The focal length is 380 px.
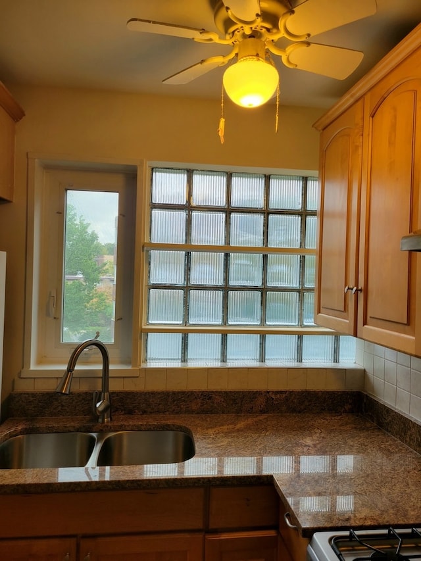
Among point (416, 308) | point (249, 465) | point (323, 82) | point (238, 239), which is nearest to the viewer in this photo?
point (416, 308)

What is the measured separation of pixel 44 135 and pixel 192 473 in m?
1.60

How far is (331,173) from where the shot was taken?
164 cm

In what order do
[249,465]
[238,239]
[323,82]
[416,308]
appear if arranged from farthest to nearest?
1. [238,239]
2. [323,82]
3. [249,465]
4. [416,308]

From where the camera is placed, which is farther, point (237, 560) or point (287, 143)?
point (287, 143)

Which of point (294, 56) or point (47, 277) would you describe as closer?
point (294, 56)

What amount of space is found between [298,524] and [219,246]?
1.24 meters

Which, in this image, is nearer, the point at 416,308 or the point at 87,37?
the point at 416,308

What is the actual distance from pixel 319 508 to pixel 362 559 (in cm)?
18

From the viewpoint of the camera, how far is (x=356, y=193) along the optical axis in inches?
56.3

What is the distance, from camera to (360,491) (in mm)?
1177

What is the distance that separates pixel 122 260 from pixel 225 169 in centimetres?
71

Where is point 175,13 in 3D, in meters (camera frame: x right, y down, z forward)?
(-0.12, -0.89, 1.26)

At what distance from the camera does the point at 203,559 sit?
1273mm

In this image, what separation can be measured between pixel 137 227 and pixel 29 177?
0.54 metres

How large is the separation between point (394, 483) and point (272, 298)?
103 centimetres

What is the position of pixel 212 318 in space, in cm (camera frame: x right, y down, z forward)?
(1, 20, 203)

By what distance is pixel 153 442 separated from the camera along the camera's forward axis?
1714 millimetres

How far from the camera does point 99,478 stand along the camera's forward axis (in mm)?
1233

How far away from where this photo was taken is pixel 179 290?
2008 mm

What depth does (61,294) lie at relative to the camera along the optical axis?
1.91 metres

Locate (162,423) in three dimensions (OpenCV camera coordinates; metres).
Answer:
(-0.22, 0.65, 1.71)

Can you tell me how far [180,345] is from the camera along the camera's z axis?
6.59 ft
